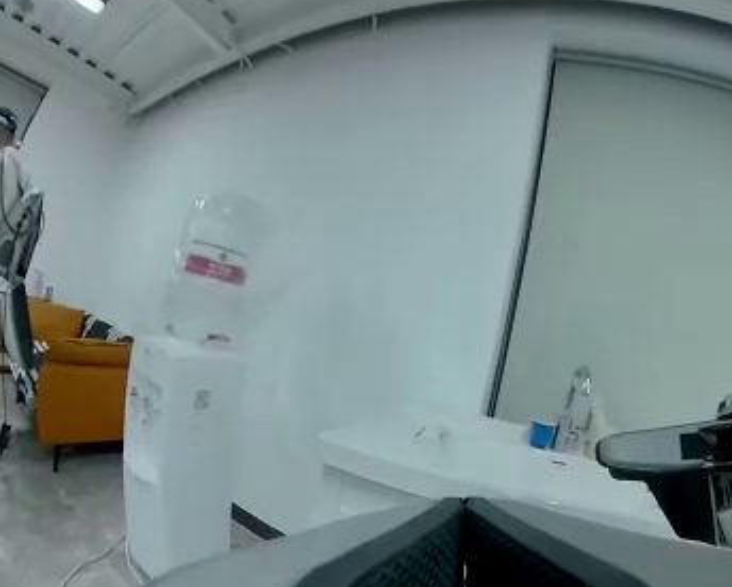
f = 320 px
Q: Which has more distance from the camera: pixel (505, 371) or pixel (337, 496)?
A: Pixel (505, 371)
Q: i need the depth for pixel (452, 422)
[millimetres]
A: 931 millimeters
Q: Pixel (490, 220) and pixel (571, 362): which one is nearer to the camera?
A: Pixel (571, 362)
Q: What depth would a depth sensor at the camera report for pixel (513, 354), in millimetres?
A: 1034 millimeters
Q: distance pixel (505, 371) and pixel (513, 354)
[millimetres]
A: 70 millimeters
